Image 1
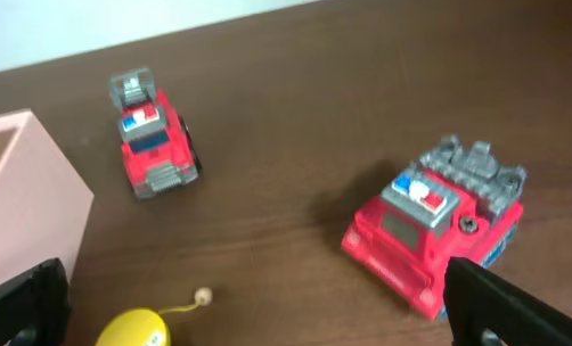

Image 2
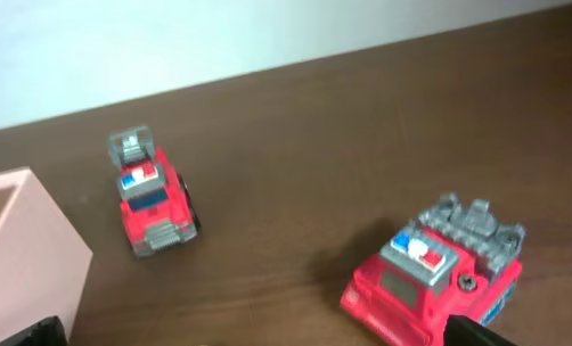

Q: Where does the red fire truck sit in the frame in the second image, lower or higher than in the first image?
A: lower
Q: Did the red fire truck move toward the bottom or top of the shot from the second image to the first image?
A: top
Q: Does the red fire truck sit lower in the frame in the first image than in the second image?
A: no
